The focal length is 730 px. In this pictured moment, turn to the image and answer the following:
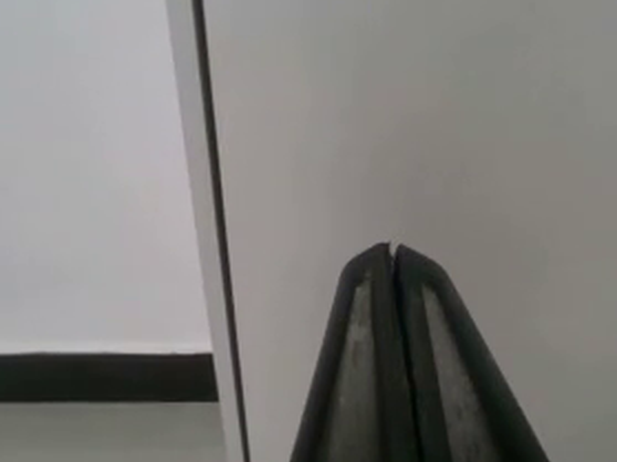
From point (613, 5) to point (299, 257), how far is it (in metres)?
0.14

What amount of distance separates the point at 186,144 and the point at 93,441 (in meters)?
0.51

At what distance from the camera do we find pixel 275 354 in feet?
1.07

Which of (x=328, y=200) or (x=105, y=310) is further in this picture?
(x=105, y=310)

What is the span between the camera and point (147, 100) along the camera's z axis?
0.53 m

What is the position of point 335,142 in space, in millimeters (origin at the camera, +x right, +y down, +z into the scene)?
(9, -31, 264)

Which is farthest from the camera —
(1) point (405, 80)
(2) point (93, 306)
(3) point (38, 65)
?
(2) point (93, 306)

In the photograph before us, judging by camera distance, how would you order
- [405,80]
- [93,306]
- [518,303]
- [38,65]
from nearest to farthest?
[405,80], [518,303], [38,65], [93,306]

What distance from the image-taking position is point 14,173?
1.872 ft

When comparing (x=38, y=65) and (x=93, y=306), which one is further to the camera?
(x=93, y=306)

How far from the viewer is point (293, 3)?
235 millimetres

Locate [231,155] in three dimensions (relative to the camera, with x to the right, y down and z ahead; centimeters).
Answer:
(-2.8, -2.6, 26.5)

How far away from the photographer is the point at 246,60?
0.803 ft

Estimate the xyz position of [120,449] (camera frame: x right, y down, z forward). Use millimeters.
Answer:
(-178, 206, 675)

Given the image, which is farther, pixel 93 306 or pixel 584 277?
pixel 93 306

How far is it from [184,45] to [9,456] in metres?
0.56

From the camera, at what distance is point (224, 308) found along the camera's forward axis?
0.30 meters

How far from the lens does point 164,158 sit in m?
0.56

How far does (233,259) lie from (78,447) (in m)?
0.47

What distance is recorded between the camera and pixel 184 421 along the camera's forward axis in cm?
69.9

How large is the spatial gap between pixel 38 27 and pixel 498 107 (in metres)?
0.36

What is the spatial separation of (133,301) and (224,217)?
390 mm

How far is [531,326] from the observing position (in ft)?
1.06
